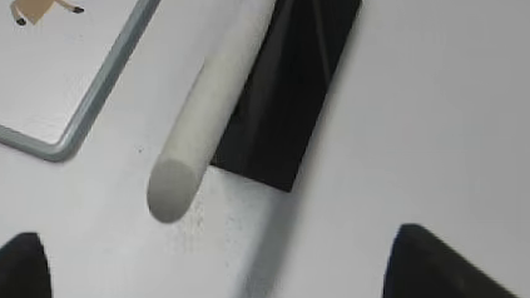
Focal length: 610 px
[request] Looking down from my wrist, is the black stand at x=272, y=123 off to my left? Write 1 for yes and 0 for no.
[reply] 0
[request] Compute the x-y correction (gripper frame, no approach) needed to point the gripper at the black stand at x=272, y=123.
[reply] You'd move 1.5 in to the right and 2.7 in down.
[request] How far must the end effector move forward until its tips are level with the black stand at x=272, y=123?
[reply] It's 10.0 in.
